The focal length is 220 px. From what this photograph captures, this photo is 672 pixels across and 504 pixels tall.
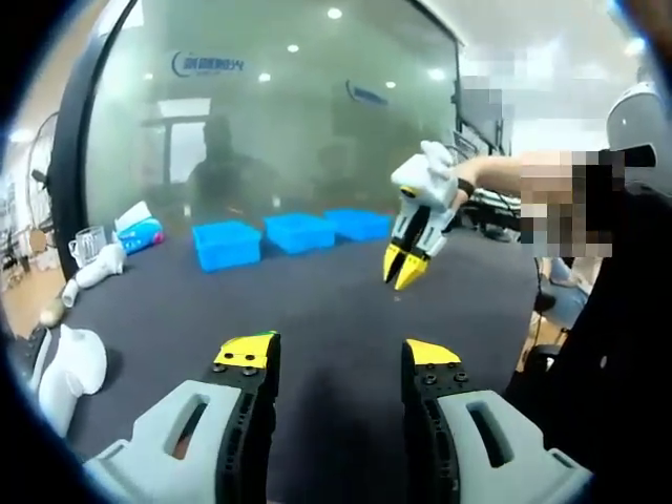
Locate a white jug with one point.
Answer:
(68, 366)

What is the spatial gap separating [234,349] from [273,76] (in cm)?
78.0

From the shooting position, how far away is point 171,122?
16.34 inches

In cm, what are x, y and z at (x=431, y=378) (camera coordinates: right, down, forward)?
(3.3, 5.0, 6.9)

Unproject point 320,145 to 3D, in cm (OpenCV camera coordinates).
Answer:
(-8.1, -35.7, 73.4)

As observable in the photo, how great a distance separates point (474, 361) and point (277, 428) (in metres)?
0.185

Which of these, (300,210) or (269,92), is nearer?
(269,92)

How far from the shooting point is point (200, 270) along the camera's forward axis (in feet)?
1.137

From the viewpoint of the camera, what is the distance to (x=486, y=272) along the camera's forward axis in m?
0.380

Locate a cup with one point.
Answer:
[90, 248]

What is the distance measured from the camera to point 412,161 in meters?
0.266

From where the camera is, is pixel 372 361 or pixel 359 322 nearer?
pixel 372 361

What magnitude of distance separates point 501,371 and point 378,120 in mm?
964

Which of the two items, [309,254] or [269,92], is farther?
[269,92]

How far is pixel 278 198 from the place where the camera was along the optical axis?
2.301 feet

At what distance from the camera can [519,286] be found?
316 mm

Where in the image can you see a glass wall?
(294, 126)

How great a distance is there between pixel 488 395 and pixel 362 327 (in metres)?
0.190

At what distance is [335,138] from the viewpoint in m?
0.758

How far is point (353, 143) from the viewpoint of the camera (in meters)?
0.812

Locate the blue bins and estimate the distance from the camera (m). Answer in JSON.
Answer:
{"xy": [226, 244], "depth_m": 0.340}
